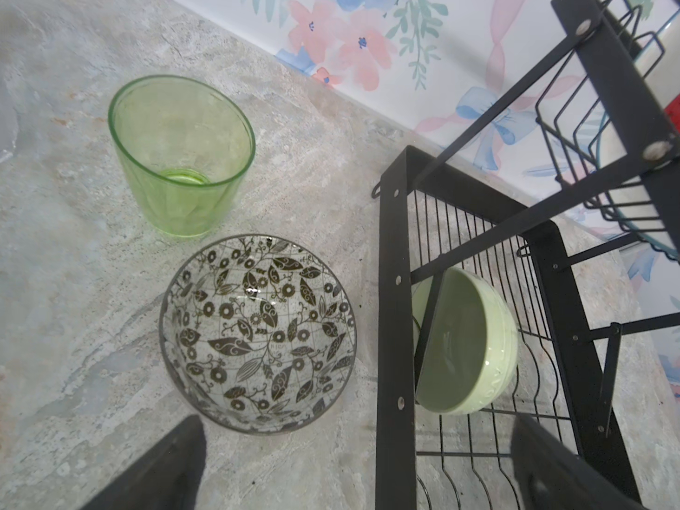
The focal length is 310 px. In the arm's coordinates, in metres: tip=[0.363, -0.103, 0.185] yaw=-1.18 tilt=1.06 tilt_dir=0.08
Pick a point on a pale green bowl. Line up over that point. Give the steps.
Pale green bowl: pixel (469, 367)
Going straight down, the gripper lands at: (242, 438)
Gap right in the picture: about 0.141 m
Gap up in the picture: about 0.043 m
Picture right, in the arm's axes = (cos(yaw), sin(yaw)) = (cos(-1.18), sin(-1.18)) = (0.381, -0.925)
Picture up, in the arm's axes = (-sin(yaw), cos(yaw)) = (0.925, 0.381)
Move = gap right * picture right + gap up * picture up = 0.141 * (0.381, -0.925) + 0.043 * (0.925, 0.381) = (0.093, -0.114) m
Target = tip + move = (0.363, -0.103) + (0.093, -0.114) = (0.456, -0.217) m
Length of the move = sqrt(0.093^2 + (-0.114)^2) = 0.147 m
Lined up to begin with (within 0.02 m)? 0.147 >= 0.02, so no
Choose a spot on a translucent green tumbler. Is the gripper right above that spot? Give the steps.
Translucent green tumbler: pixel (162, 110)
Going straight down, the gripper lands at: (242, 438)
Gap right in the picture: about -0.100 m
Gap up in the picture: about 0.187 m
Picture right, in the arm's axes = (cos(yaw), sin(yaw)) = (cos(-1.18), sin(-1.18)) = (0.381, -0.925)
Picture up, in the arm's axes = (-sin(yaw), cos(yaw)) = (0.925, 0.381)
Move = gap right * picture right + gap up * picture up = -0.100 * (0.381, -0.925) + 0.187 * (0.925, 0.381) = (0.135, 0.164) m
Target = tip + move = (0.363, -0.103) + (0.135, 0.164) = (0.498, 0.061) m
Length of the move = sqrt(0.135^2 + 0.164^2) = 0.212 m
Lined up (within 0.02 m)? 0.212 >= 0.02, so no
